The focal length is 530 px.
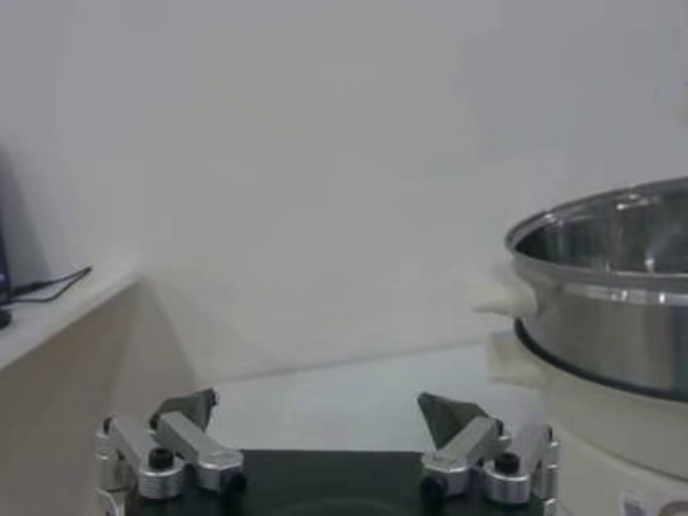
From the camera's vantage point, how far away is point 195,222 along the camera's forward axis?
2.552ft

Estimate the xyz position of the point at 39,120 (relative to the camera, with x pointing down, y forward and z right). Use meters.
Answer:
(-0.210, 0.766, -0.466)

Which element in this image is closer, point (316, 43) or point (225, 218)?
point (316, 43)

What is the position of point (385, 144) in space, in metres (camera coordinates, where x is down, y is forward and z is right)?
(-0.155, 0.734, 0.055)

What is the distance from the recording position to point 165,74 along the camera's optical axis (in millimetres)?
737

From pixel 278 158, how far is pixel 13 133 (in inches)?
16.60

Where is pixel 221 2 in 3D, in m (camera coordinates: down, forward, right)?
(-0.348, 0.712, -0.169)

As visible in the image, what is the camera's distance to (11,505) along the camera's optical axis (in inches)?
36.25

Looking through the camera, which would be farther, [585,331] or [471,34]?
[471,34]

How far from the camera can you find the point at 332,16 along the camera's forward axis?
70.5 cm

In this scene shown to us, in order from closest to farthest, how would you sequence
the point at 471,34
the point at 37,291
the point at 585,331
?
the point at 585,331
the point at 471,34
the point at 37,291

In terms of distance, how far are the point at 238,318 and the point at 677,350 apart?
2.010 ft

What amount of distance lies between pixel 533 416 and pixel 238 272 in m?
0.45

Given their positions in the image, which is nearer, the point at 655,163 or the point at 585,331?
the point at 585,331

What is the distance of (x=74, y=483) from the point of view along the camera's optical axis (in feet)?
2.94

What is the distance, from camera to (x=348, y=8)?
0.70 metres

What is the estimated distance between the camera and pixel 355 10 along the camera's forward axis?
2.301ft

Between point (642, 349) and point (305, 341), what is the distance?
54.6 centimetres

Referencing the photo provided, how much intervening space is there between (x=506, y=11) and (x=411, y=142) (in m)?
0.20

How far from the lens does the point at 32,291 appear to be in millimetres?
770

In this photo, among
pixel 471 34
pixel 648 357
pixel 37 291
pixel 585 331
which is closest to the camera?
pixel 648 357

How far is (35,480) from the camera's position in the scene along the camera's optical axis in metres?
0.90

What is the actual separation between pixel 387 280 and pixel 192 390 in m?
0.36
